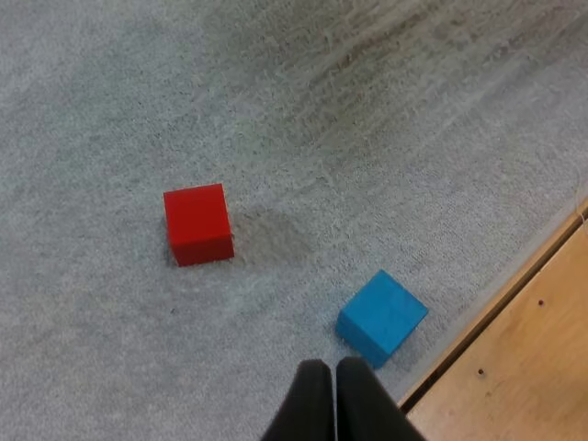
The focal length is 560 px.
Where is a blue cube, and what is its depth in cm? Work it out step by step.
Location: (381, 317)
Opposite edges: (353, 296), (403, 340)
Size in pixels = √((403 - 353)² + (340 - 296)²) = 67 px
Actual size ≈ 3.9 cm
Distance = focal length × actual size / size in pixels = 560 × 3.9 / 67 = 32.6 cm
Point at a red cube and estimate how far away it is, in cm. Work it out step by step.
Location: (196, 223)
Opposite edges: (192, 187), (204, 262)
Size in pixels = √((204 - 192)² + (262 - 187)²) = 76 px
Actual size ≈ 5.3 cm
Distance = focal length × actual size / size in pixels = 560 × 5.3 / 76 = 39.1 cm
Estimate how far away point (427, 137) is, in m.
0.448
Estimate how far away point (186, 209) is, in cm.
36.7
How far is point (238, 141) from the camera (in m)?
0.437
